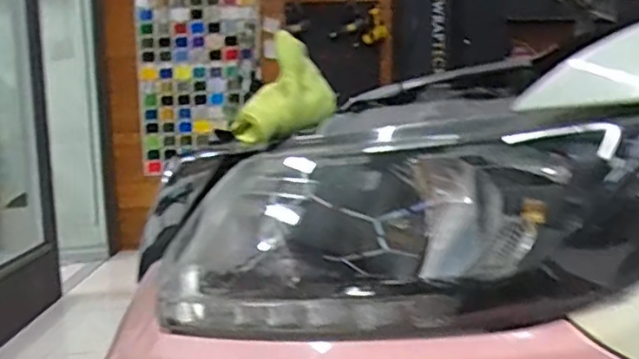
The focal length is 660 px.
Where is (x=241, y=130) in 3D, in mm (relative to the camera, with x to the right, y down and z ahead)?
(-103, -65, 874)

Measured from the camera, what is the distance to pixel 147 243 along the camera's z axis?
1051 mm

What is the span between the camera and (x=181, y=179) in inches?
39.79

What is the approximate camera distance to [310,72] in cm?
84.4

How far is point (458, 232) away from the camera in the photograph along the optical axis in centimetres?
53.6

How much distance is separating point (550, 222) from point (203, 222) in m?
0.370

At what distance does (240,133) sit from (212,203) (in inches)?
8.68

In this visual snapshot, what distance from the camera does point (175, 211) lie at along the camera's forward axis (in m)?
1.061

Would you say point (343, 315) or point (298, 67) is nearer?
point (343, 315)

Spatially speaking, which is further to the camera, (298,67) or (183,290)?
(298,67)

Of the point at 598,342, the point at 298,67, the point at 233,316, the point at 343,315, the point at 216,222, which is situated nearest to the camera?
the point at 598,342

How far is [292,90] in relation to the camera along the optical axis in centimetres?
81.5

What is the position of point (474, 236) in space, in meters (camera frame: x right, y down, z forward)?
(0.127, 0.047, 0.538)

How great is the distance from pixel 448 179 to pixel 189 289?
0.969 feet

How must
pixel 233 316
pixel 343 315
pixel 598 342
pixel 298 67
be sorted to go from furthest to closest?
pixel 298 67 > pixel 233 316 > pixel 343 315 > pixel 598 342

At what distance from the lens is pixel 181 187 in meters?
1.022

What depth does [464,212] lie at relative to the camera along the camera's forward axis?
535 mm

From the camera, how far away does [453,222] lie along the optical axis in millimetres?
536

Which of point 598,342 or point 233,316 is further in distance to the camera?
point 233,316

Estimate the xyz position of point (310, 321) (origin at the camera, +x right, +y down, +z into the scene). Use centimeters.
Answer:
(-0.7, 10.9, 50.4)

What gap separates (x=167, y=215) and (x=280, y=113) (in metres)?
0.336

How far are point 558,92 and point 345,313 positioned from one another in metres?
0.220

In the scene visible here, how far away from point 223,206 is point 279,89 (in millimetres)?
219
